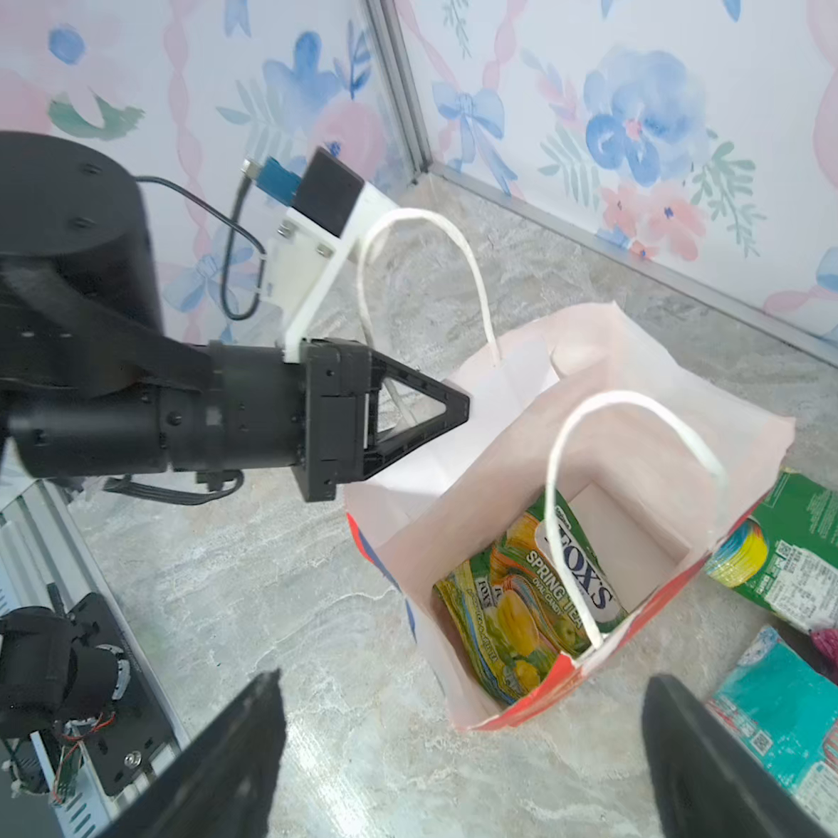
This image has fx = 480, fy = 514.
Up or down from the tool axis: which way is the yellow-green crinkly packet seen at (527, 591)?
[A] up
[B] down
[B]
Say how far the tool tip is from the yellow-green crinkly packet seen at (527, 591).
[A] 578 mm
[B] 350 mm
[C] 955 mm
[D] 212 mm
[B]
